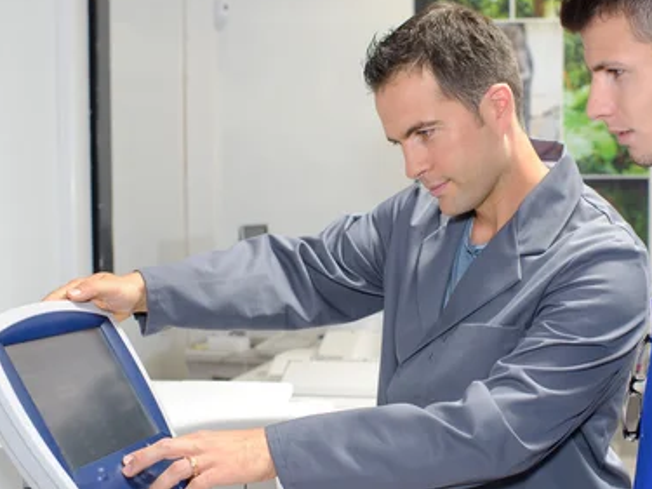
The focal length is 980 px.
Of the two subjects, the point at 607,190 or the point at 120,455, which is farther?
the point at 607,190

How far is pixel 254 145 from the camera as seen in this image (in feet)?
12.2

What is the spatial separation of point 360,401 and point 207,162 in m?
1.74

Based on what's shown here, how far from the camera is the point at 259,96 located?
371 centimetres

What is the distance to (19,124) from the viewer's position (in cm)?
233

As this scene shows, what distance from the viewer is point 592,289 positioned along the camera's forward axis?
1252 mm

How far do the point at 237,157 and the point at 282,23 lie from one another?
0.53 metres

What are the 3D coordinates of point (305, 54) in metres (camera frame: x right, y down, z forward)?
(-0.08, -0.71, 3.67)

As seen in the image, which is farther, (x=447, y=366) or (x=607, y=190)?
(x=607, y=190)

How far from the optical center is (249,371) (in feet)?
9.94

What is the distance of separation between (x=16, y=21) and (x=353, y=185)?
5.19ft

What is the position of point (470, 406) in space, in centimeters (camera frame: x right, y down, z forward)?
(18, 20, 118)

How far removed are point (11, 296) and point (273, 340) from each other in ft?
3.62

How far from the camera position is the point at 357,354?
2718 mm

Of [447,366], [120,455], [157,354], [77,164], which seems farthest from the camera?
[157,354]

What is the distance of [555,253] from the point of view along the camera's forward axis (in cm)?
132

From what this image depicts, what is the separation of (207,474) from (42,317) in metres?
0.26

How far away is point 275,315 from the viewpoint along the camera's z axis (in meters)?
1.58

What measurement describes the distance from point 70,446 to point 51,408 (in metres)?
0.05

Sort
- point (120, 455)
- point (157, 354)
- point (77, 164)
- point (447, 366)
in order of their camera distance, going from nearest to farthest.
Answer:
point (120, 455) < point (447, 366) < point (77, 164) < point (157, 354)

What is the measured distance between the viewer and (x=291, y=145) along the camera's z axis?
3690mm

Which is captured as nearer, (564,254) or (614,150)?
(564,254)

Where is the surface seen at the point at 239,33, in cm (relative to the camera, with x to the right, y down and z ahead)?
(-32, -79, 371)
